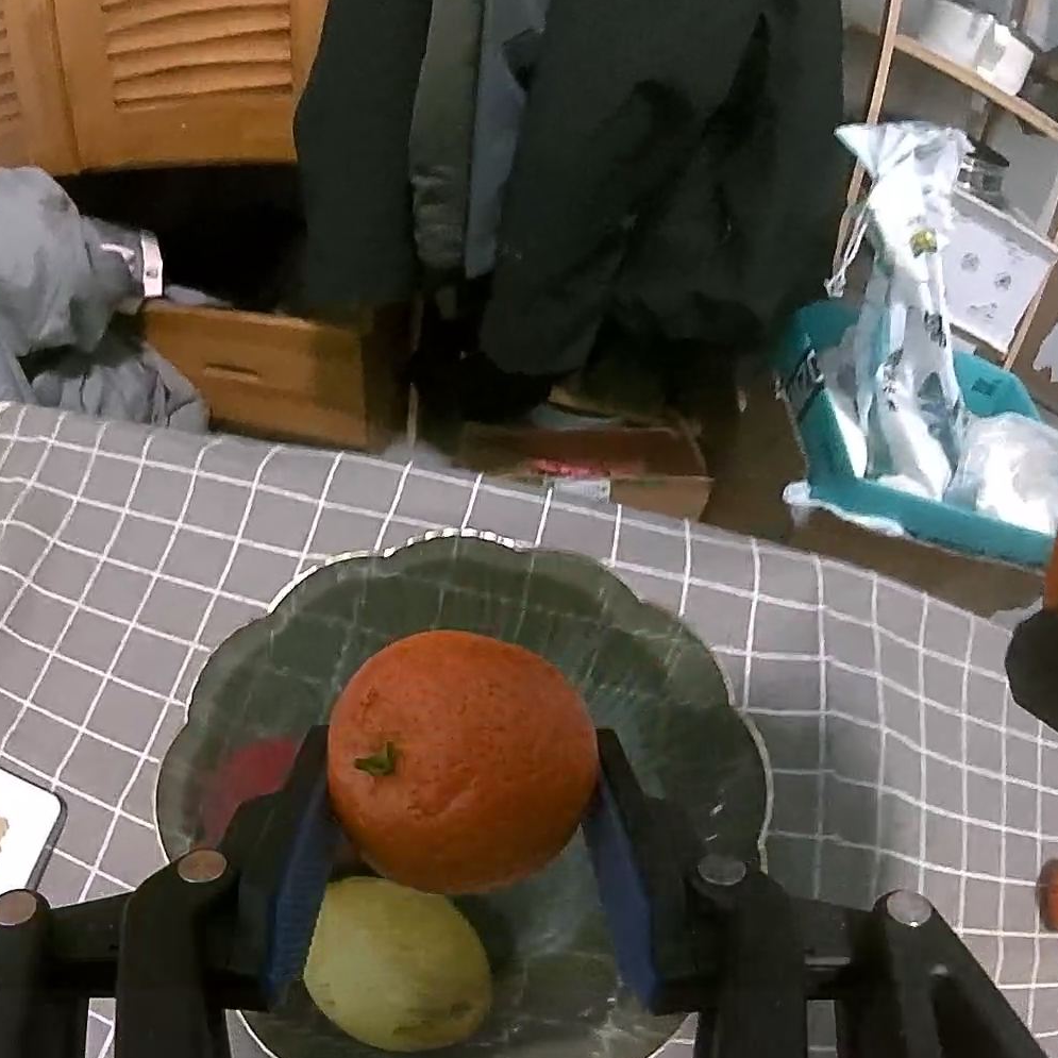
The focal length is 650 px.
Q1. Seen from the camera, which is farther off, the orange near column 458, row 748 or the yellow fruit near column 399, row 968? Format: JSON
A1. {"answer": "yellow fruit"}

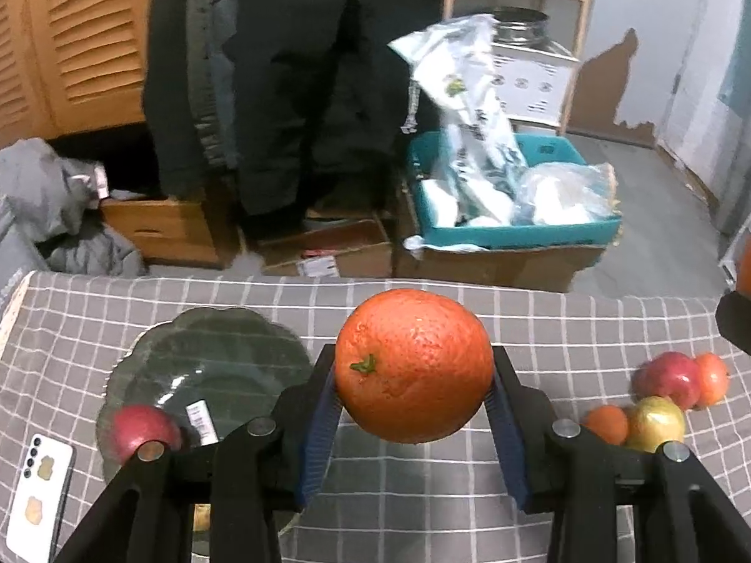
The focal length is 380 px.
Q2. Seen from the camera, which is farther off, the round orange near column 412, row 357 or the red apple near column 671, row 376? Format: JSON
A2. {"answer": "red apple"}

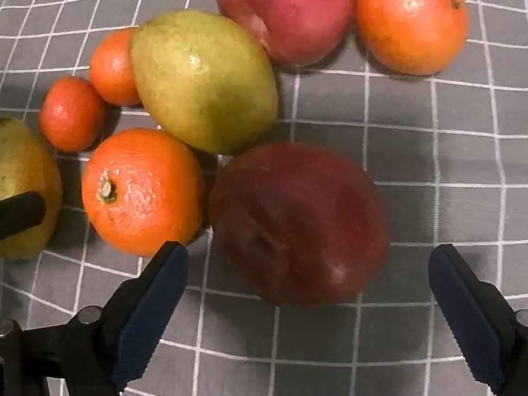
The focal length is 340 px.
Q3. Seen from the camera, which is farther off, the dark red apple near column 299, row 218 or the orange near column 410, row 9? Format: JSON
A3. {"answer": "orange"}

